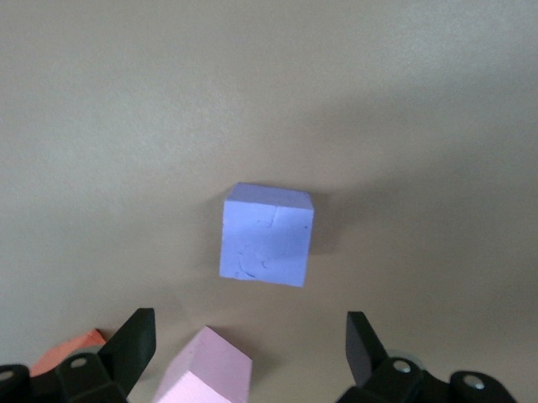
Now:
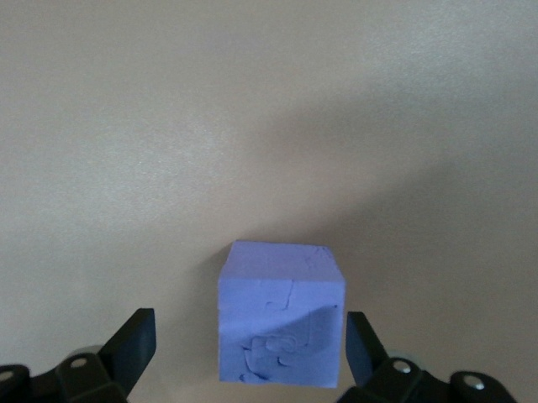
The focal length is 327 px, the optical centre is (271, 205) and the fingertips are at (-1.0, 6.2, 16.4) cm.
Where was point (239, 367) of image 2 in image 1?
[235, 266]
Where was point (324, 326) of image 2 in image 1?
[296, 241]
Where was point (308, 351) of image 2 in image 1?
[285, 258]
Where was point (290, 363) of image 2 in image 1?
[271, 266]
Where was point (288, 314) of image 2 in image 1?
[272, 231]
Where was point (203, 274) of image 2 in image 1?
[210, 208]
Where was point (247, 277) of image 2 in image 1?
[244, 201]
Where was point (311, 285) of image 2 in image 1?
[289, 211]
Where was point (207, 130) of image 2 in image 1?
[221, 94]
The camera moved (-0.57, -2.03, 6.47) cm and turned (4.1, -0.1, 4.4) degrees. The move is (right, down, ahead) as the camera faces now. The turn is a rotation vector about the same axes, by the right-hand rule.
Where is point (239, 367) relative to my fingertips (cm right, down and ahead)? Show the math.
Match in image 1: (235, 266)
Lens distortion: small
Without the rotation = (235, 266) rotated by (-4.1, 0.1, -4.4) degrees = (241, 293)
Disparity in y = 293 − 367 = -74 px
Pixels from centre = 293 − 205 = 88 px
Depth = (focal length × move down − pixels from centre × move ahead) ÷ disparity = (327 × (-2.03) − 88 × 6.47) ÷ (-74) = (-663.81 − 569.36) ÷ (-74) = -1233.17 ÷ (-74) = 16.7 cm
Right of the camera = (x − centre x) × depth ÷ focal length = (239 − 271) × 16.7 ÷ 327 = -1.6 cm
Down from the camera = (y − centre y) × depth ÷ focal length = (367 − 205) × 16.7 ÷ 327 = 8.3 cm
From the fingertips = (right, down, depth) − fingertips = (-1.6, 8.3, 16.7) − (-1.0, 6.2, 16.4) = (-0.6, 2.1, 0.3) cm
Between the fingers? no
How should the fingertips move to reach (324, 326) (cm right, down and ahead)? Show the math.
Match in image 1: (296, 241)
Lens distortion: small
Without the rotation = (296, 241) rotated by (-4.1, 0.1, -4.4) degrees = (300, 263)
Disparity in y = 263 − 326 = -63 px
Pixels from centre = 263 − 205 = 58 px
Depth = (focal length × move down − pixels from centre × move ahead) ÷ disparity = (327 × (-2.03) − 58 × 6.47) ÷ (-63) = (-663.81 − 375.26) ÷ (-63) = -1039.07 ÷ (-63) = 16.5 cm
Right of the camera = (x − centre x) × depth ÷ focal length = (324 − 271) × 16.5 ÷ 327 = 2.7 cm
Down from the camera = (y − centre y) × depth ÷ focal length = (326 − 205) × 16.5 ÷ 327 = 6.1 cm
From the fingertips = (right, down, depth) − fingertips = (2.7, 6.1, 16.5) − (-1.0, 6.2, 16.4) = (3.7, -0.1, 0.1) cm
Between the fingers? maybe
